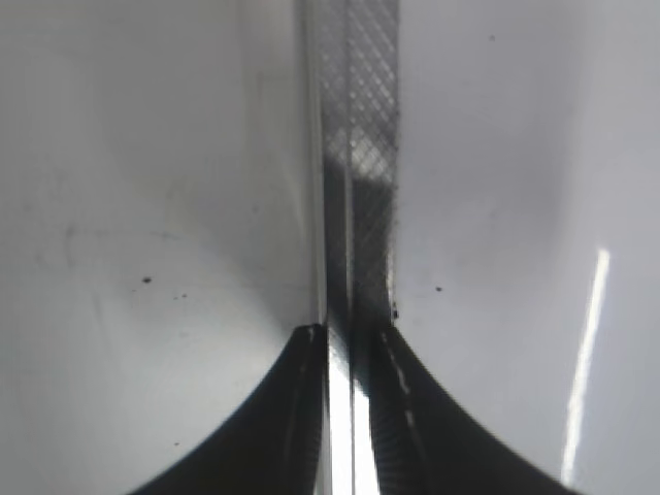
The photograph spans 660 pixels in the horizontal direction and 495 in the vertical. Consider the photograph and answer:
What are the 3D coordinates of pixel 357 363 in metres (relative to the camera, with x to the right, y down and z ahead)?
(0.007, 0.033, 0.127)

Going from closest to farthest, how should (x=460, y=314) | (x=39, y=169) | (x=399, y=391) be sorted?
(x=399, y=391), (x=39, y=169), (x=460, y=314)

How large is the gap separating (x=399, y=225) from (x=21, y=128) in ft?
0.280

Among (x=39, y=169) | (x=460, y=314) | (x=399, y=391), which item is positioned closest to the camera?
(x=399, y=391)

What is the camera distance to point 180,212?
0.119 m

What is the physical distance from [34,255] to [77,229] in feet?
0.039

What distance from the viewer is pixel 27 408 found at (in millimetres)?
131

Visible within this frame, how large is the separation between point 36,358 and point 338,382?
0.246 ft

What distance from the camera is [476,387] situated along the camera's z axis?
0.466ft

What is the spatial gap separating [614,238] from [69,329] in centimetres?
13.9

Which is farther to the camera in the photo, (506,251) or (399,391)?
(506,251)

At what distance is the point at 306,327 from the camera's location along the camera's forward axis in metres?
0.115

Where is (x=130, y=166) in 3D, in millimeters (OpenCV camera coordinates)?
(-45, -14, 115)

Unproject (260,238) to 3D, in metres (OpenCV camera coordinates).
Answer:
(-0.017, 0.002, 0.124)

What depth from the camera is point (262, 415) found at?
8.0cm

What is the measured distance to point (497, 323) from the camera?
0.446ft

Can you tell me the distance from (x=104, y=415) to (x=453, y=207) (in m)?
0.105

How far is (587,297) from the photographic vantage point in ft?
0.447

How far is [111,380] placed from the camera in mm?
132

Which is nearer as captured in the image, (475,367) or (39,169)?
(39,169)

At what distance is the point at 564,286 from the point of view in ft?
0.443

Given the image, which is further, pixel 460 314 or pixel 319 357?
pixel 460 314

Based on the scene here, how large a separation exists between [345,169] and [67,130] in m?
0.061
